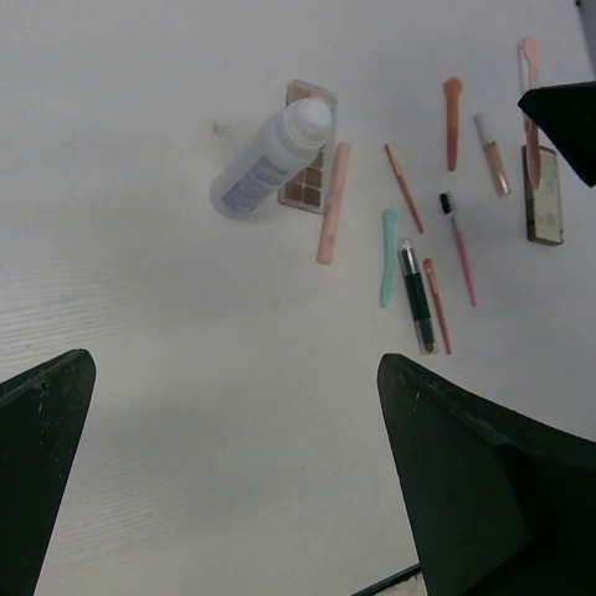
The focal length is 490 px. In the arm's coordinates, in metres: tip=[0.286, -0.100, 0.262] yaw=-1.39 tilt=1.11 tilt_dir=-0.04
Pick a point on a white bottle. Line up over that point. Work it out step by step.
White bottle: at (287, 143)
Going straight down, the gripper lands at: (115, 380)
Gap right in the image ≈ 0.081 m
Gap up in the image ≈ 0.151 m
Image right, in the arm's axes = (cos(yaw), sin(yaw)) = (cos(-1.39), sin(-1.39)) = (0.180, -0.984)
Image up, in the arm's axes = (-sin(yaw), cos(yaw)) = (0.984, 0.180)
Move = gap right × image right + gap up × image up = 0.081 × (0.180, -0.984) + 0.151 × (0.984, 0.180) = (0.163, -0.053) m
New position = tip + move = (0.286, -0.100) + (0.163, -0.053) = (0.449, -0.153) m
Length of the move = √(0.163² + (-0.053)²) = 0.171 m
Already lined up (within 0.02 m)? 0.171 ≥ 0.02, so no
